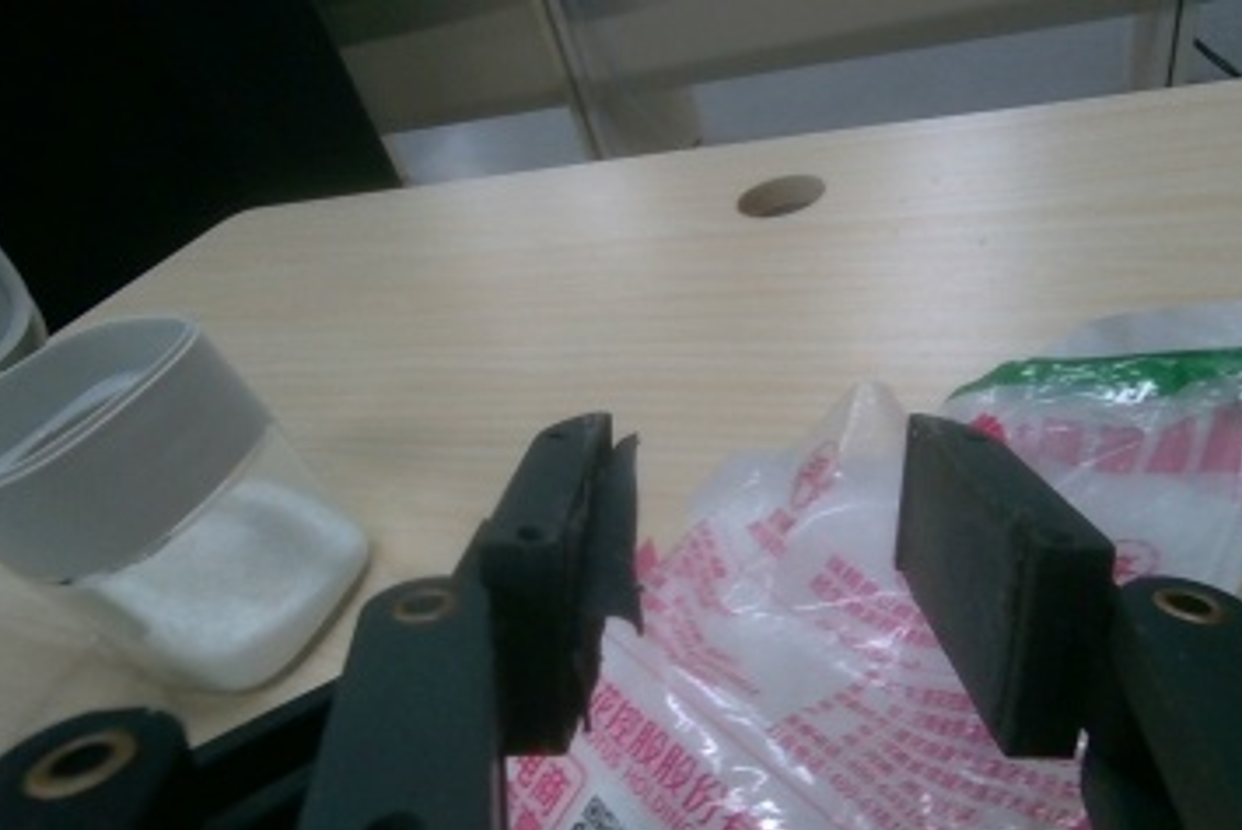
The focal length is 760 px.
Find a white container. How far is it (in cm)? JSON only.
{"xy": [134, 492], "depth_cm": 20.3}
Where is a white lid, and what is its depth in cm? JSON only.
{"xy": [103, 436], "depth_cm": 19.5}
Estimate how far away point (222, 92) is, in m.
1.082
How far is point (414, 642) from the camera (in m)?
0.064
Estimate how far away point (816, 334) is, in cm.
32.1
